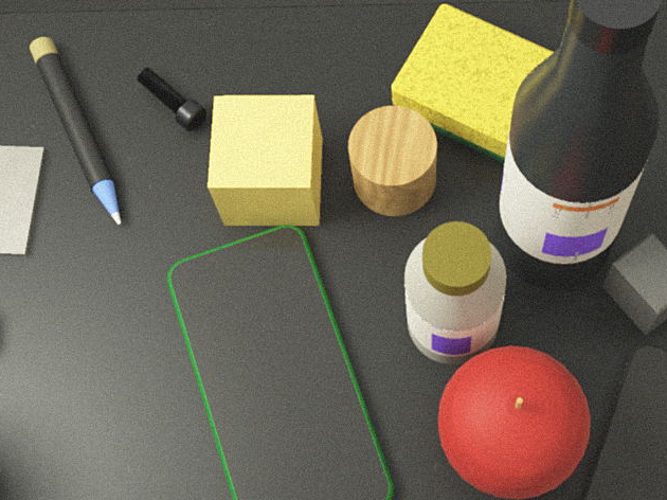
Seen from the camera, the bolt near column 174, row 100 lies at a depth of 650 mm.
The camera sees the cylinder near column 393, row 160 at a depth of 596 mm.
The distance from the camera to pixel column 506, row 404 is 524 mm.
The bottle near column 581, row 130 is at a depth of 459 mm.
